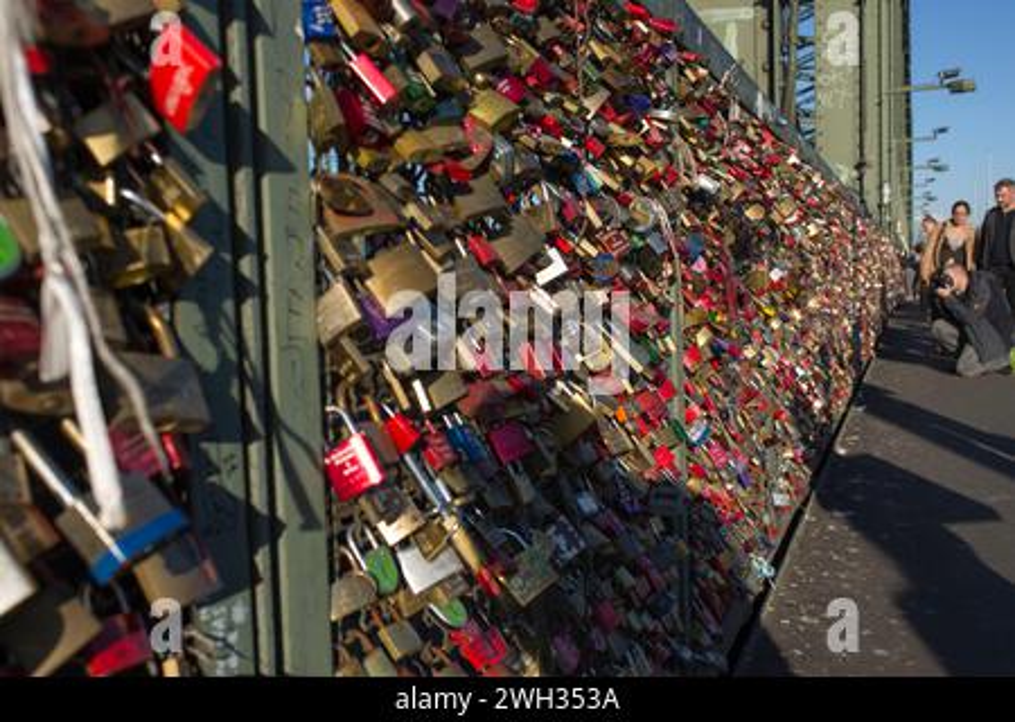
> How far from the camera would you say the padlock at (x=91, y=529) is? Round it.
63 centimeters
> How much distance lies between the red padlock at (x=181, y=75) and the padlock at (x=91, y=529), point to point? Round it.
20 centimeters
